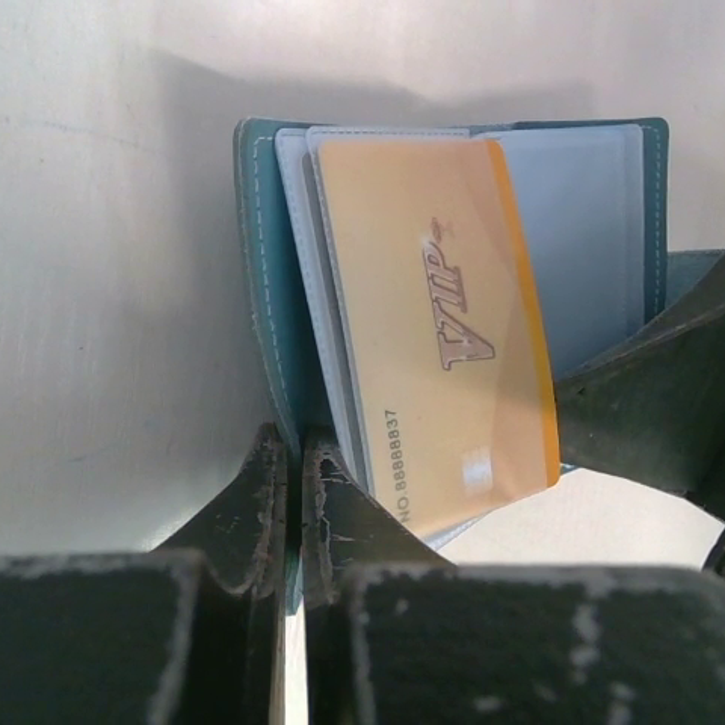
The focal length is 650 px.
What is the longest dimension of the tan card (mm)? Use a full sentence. The maximum extent of the tan card is roughly 84 millimetres.
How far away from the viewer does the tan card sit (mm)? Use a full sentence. Measured from the camera, the tan card is 140 millimetres away.
